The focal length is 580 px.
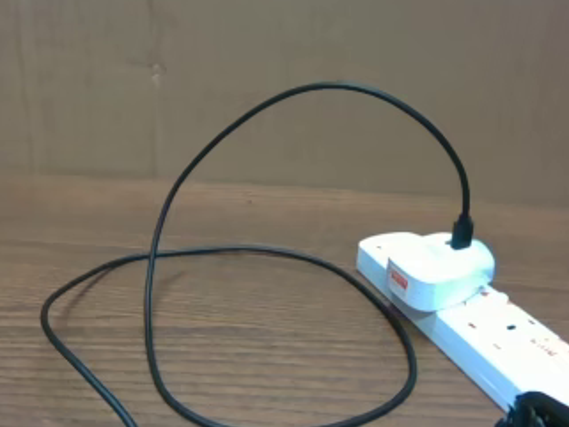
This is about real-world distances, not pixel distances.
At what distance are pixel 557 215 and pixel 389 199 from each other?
165 millimetres

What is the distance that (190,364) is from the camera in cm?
37.2

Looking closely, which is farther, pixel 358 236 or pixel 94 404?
pixel 358 236

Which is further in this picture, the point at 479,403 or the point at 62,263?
the point at 62,263

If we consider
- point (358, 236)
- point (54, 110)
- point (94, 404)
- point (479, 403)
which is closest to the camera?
point (94, 404)

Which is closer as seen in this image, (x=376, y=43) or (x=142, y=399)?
(x=142, y=399)

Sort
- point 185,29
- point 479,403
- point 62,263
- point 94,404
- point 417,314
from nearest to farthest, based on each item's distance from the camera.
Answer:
point 94,404
point 479,403
point 417,314
point 62,263
point 185,29

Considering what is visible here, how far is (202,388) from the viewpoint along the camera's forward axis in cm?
35.3

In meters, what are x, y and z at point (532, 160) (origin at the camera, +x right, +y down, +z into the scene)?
(0.253, -0.055, 0.614)

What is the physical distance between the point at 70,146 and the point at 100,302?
10.76 inches

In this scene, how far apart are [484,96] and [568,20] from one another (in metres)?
0.097

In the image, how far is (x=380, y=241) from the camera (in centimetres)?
47.0

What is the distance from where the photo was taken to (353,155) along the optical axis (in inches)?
24.51

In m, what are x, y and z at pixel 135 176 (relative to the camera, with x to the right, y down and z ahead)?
(-0.170, -0.042, 0.642)

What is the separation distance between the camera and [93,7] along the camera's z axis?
22.51 inches

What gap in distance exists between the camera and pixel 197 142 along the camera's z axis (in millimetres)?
625

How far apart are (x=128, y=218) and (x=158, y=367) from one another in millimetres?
215

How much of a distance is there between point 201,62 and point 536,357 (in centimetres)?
41.0

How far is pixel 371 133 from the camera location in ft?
2.007

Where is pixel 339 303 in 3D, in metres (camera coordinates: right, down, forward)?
(0.040, 0.068, 0.442)

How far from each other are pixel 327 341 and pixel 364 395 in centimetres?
5.4

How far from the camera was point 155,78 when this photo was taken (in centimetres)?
59.9

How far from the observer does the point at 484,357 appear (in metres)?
0.361
